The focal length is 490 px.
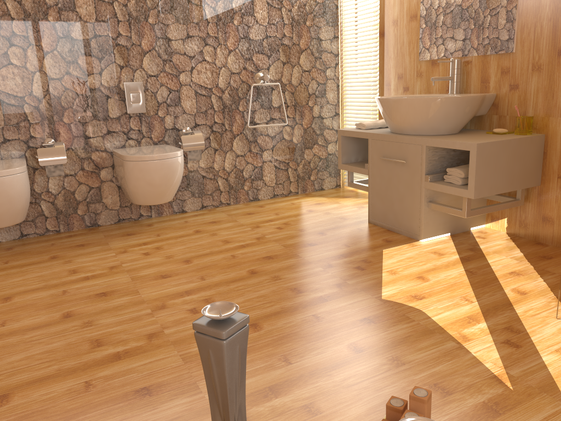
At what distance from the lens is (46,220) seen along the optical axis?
3.10m

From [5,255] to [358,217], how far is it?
2.15m

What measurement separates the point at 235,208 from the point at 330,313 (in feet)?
6.03

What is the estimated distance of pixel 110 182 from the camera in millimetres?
3239

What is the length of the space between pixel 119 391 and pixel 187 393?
0.70 feet

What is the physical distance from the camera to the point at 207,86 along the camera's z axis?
3416mm

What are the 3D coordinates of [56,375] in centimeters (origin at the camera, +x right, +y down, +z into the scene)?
(-72, 53, 156)

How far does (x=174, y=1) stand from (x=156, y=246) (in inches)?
64.1

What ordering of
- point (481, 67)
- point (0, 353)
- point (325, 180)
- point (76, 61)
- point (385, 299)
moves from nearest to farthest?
point (0, 353) → point (385, 299) → point (481, 67) → point (76, 61) → point (325, 180)

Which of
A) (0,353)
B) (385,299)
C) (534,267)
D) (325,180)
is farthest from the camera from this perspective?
(325,180)

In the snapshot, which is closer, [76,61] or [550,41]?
[550,41]

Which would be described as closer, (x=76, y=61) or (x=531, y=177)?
(x=531, y=177)

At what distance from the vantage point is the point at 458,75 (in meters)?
2.84

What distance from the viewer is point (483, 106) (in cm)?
270

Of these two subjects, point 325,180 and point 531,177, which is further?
point 325,180

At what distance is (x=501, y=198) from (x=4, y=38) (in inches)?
117

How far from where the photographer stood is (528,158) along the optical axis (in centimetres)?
246

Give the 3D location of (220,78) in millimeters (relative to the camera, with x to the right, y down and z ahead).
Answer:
(-426, -939, 3447)

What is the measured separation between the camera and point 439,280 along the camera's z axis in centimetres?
217

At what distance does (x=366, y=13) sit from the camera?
354 centimetres

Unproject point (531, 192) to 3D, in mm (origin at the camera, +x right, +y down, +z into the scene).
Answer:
(1342, -95, 2601)

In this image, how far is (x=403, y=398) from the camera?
1.38m

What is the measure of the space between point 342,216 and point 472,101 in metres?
1.12
